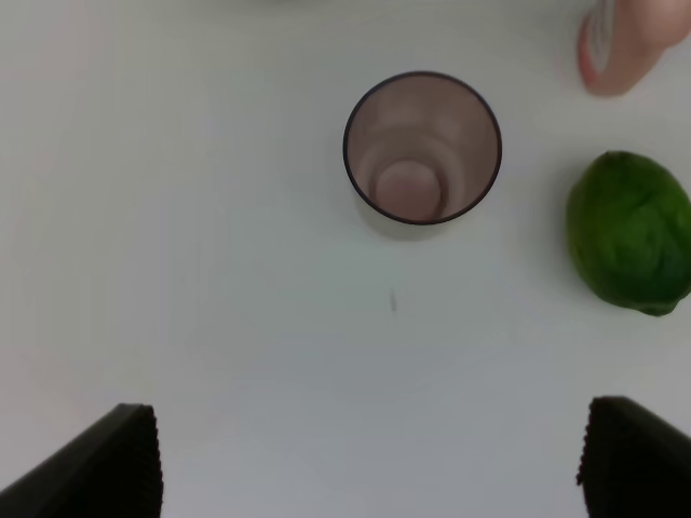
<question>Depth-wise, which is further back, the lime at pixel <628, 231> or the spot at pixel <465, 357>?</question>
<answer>the spot at pixel <465, 357></answer>
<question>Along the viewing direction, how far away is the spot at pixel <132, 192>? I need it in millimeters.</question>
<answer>392 millimeters</answer>
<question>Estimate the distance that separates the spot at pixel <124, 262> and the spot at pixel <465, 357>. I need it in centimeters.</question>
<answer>20.4 centimeters</answer>
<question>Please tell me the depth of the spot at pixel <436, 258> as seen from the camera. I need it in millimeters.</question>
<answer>375 millimeters</answer>
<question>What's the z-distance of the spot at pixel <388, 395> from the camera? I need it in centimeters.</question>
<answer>36.6 centimeters</answer>
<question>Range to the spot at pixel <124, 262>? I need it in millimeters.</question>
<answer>386 millimeters</answer>
